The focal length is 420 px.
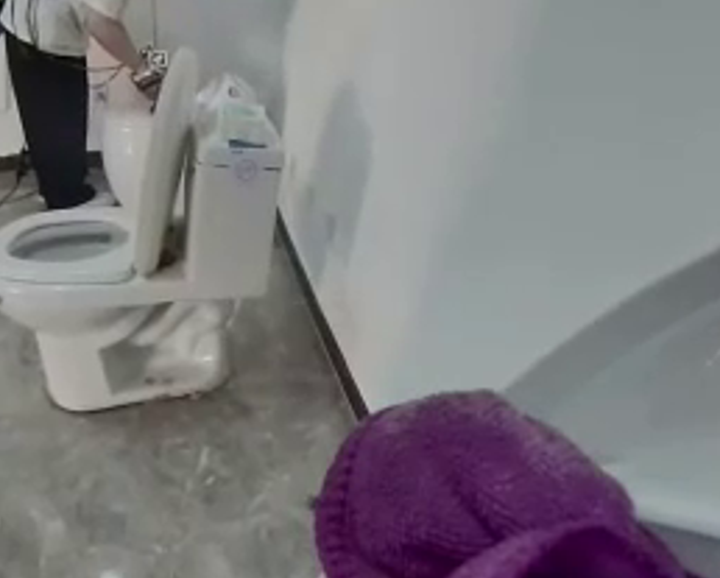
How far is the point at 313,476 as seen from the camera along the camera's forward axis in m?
1.08

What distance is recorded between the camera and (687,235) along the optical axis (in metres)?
0.39

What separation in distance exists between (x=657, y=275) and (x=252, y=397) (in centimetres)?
115.5

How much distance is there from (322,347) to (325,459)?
1.639ft

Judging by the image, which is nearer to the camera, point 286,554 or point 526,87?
point 526,87

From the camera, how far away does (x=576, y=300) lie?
53.6cm

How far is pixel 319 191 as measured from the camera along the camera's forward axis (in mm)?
1648

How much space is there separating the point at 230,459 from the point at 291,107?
1.70m

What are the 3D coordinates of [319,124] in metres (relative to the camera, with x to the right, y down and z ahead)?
(-0.172, -0.646, 1.694)

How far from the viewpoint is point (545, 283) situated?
595mm

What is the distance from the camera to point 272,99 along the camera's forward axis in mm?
2561

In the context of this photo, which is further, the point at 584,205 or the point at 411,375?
the point at 411,375

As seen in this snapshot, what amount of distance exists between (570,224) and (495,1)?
19.41 inches

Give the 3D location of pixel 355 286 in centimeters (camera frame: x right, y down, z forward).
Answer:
(-1.4, -0.9, 129.8)

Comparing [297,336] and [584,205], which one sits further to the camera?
[297,336]

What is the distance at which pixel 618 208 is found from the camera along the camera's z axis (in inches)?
18.83

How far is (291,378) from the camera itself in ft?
4.57
